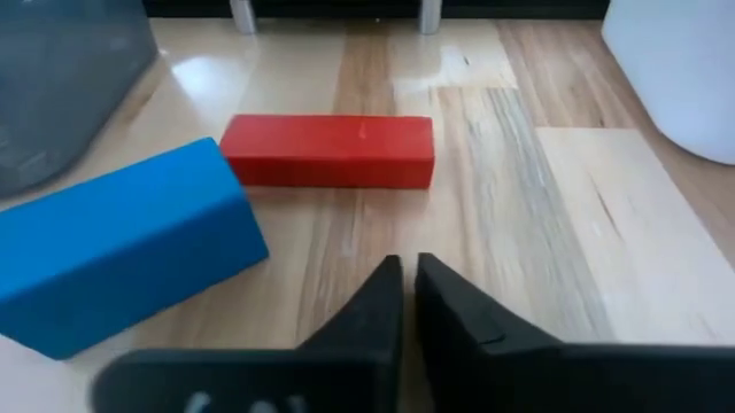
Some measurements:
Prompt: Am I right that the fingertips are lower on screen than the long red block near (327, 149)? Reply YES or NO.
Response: YES

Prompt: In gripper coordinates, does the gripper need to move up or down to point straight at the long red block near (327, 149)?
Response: Up

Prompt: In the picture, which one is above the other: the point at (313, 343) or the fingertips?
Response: The fingertips

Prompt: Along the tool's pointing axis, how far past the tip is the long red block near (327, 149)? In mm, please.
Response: About 29 mm

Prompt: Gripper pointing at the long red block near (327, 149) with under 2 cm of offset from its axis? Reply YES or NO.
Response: NO

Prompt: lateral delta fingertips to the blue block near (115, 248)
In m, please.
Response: 0.071 m left

